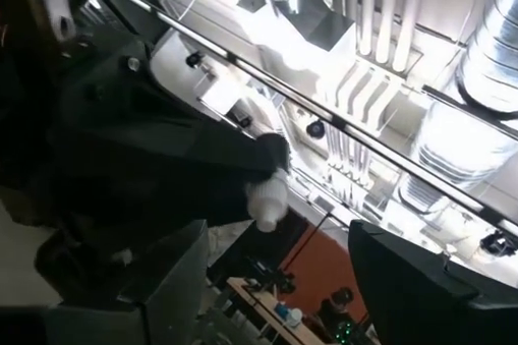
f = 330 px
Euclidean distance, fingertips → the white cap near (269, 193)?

2.1 centimeters

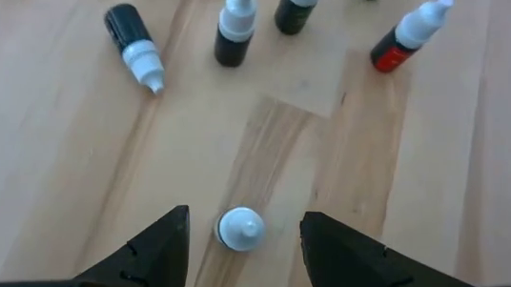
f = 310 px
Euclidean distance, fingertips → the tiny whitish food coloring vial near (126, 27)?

11.5 centimeters

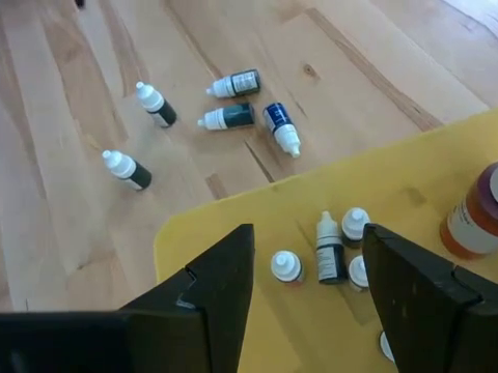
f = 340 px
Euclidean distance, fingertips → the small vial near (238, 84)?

21.6 centimeters

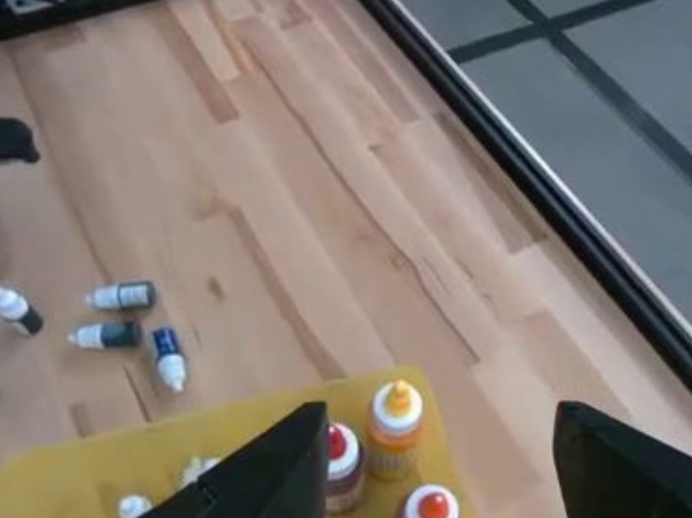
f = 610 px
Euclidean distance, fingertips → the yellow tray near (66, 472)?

33.8 centimeters

